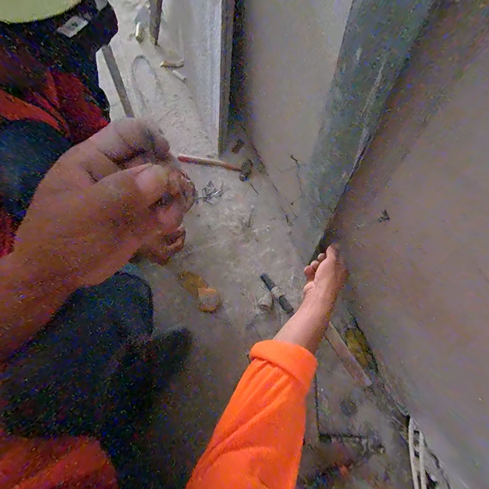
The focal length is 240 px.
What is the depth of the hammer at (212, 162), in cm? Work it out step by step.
Opposite edges: (177, 159), (252, 165)
Physical span parallel to the image plane ≈ 28.9 cm
Span in the image = √((252 − 177)² + (165 − 159)²) = 75 px
Distance = focal length × physical span / span in the image = 240 × 28.9 / 75 = 92.5 cm
